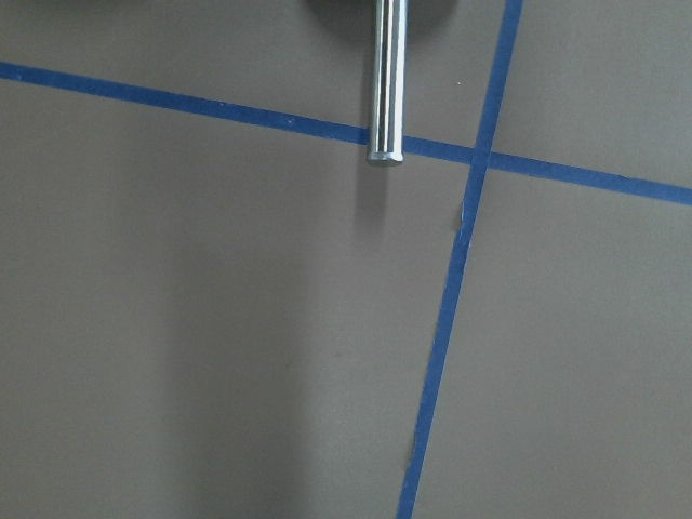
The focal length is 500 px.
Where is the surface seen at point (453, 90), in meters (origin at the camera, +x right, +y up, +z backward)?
(0.064, 0.101, -0.302)

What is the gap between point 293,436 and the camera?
0.327 metres

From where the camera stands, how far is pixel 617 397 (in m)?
0.318

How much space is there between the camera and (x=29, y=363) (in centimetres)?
32.7

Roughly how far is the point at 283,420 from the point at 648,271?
9.77 inches

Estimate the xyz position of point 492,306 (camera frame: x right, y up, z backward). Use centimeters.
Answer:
(9.1, -3.1, -31.5)

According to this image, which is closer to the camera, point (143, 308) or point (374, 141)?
point (374, 141)

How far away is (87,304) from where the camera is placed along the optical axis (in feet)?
1.058

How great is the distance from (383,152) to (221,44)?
133mm

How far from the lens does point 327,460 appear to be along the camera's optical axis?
0.328 meters

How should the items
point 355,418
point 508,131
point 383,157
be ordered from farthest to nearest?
point 355,418 → point 508,131 → point 383,157

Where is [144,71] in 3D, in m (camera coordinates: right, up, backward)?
(-0.125, 0.114, -0.307)

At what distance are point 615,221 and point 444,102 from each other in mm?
128

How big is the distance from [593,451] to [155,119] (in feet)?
1.143

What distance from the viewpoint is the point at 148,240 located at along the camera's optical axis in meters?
0.317

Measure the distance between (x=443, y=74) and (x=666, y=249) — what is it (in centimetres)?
17.4

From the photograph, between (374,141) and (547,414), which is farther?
(547,414)

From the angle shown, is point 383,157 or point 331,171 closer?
point 383,157

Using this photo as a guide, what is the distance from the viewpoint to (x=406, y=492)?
32.8 cm

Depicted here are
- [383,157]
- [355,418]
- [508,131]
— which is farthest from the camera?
[355,418]

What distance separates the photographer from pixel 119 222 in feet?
1.039

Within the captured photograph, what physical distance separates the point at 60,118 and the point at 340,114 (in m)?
0.175

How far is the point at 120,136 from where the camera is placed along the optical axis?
311mm
